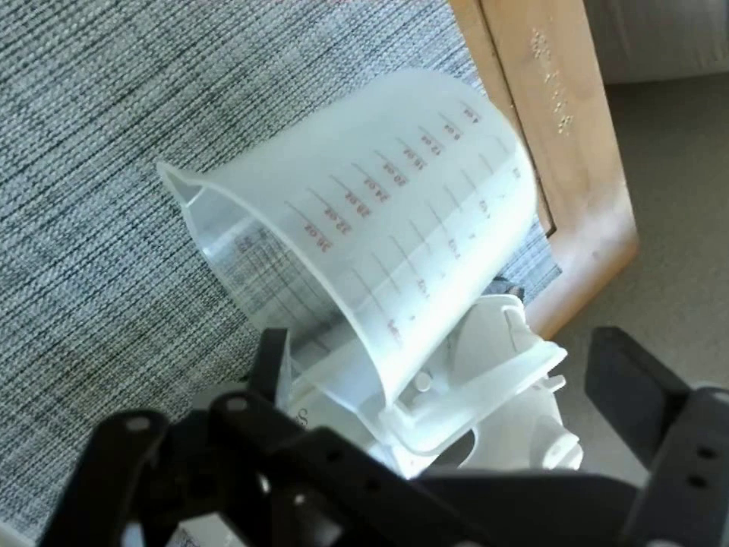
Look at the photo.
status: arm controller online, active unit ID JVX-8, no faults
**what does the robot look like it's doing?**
It looks like the gripper is reaching for or handling the plastic items on the table.

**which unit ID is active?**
The active unit ID is JVX-8.

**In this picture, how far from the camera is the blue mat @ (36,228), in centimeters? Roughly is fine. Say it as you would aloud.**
twenty-three centimetres

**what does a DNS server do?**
Translates domain names into IP addresses

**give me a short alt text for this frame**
A wrist camera view of a translucent measuring cup lying on its side on a woven mat, with black gripper jaws in front.

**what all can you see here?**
A plastic measuring cup, a white plastic item under it, a woven mat, a wooden table edge, a plain floor and black gripper parts.

